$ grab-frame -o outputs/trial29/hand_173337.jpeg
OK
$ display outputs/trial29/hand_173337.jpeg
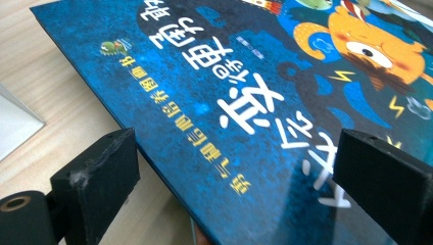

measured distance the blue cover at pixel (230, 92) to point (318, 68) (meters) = 0.072
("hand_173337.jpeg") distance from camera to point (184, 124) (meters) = 0.101
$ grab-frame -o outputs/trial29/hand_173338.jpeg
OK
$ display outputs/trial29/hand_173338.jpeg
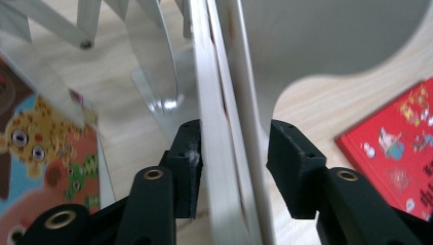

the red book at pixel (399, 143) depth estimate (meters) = 0.232
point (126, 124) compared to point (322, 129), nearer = point (126, 124)
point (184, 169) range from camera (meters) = 0.074
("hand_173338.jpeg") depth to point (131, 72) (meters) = 0.221
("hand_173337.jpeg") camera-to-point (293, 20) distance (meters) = 0.176
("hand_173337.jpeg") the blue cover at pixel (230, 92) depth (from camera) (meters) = 0.117
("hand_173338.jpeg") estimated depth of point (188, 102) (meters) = 0.219
